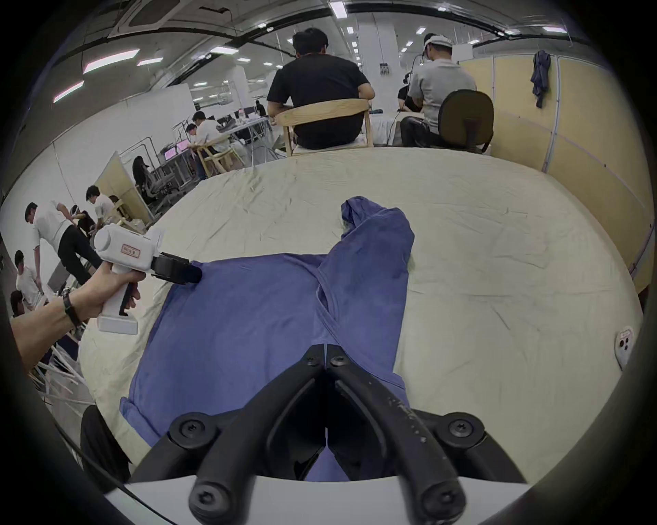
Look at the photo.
Q: What's the camera depth reading for pixel (319, 194)? (Unit: m)
A: approximately 0.482 m
Q: How far is pixel (262, 258) located from pixel (177, 174)? (Unit: m)
A: approximately 4.575 m
Q: I'd like to know the distance between pixel (348, 217) and pixel (431, 352). (Unit: m)
A: approximately 0.260 m
